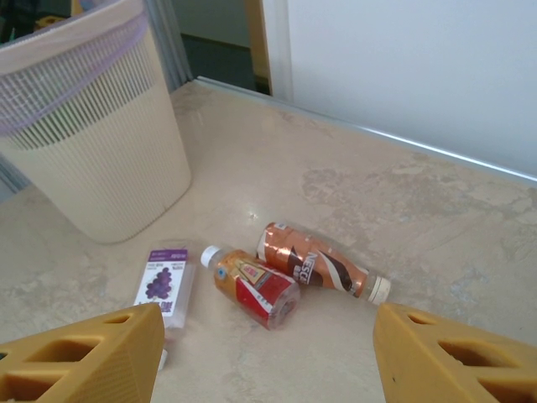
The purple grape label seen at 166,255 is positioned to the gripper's left.
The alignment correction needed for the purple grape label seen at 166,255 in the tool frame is 136 millimetres left and 190 millimetres down.
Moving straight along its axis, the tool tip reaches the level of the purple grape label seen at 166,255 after 286 millimetres.
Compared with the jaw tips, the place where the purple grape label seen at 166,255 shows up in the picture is higher.
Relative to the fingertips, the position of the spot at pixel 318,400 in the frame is lower.
